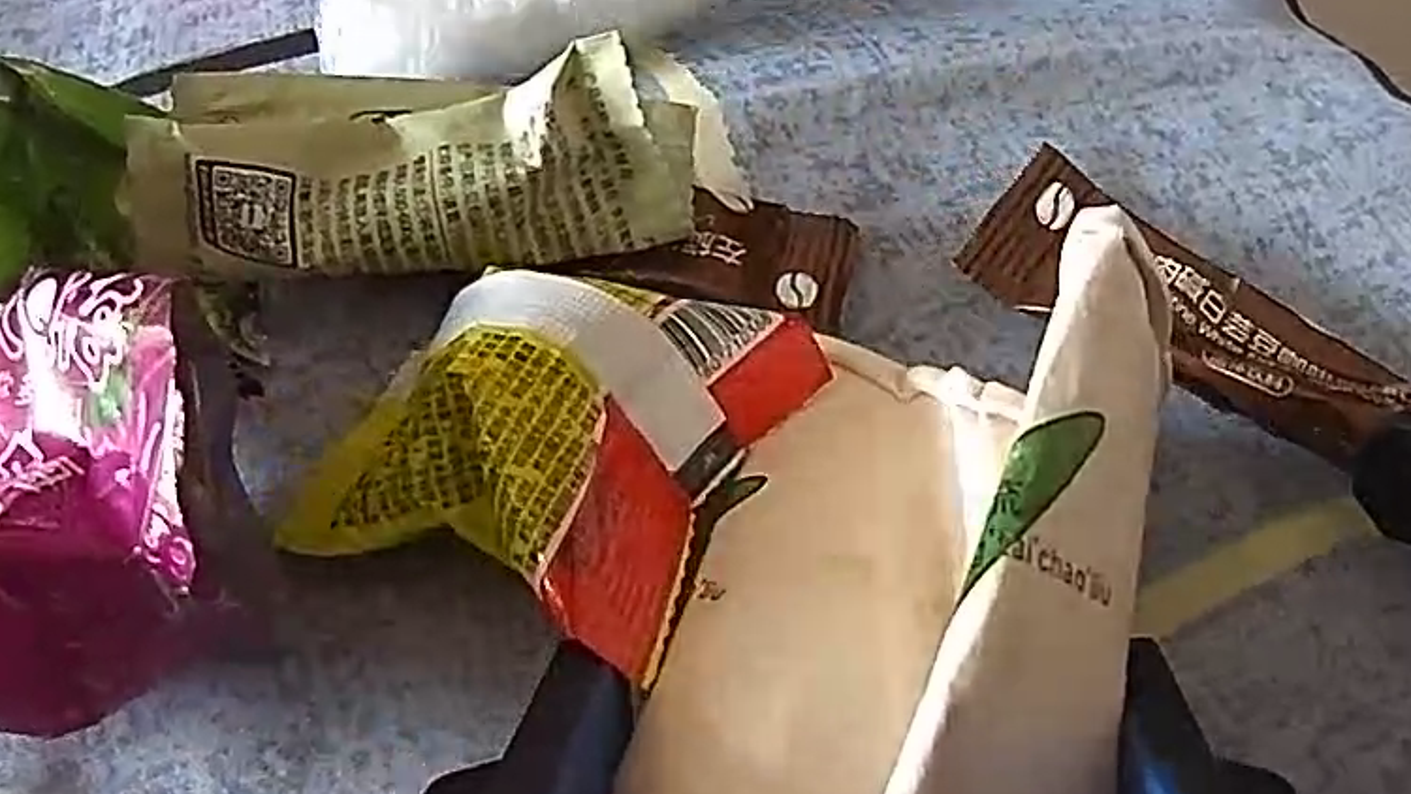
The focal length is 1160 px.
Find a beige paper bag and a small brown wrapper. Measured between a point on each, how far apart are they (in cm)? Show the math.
Beige paper bag: at (871, 770), depth ~ 9.6 cm
Small brown wrapper: at (1248, 352), depth ~ 16.3 cm
Offset in the image plane ~ 6.7 cm
Depth offset = 16.3 - 9.6 = 6.7 cm
Straight-line distance = sqrt(offset in the image plane**2 + depth offset**2) = sqrt(6.7**2 + 6.7**2) = 9.5 cm
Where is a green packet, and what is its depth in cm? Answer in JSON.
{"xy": [25, 166], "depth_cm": 12.3}
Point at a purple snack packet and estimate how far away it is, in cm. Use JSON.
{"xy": [87, 540], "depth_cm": 9.1}
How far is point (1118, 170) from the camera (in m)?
0.206
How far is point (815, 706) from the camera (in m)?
0.100
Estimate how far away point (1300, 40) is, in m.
0.248
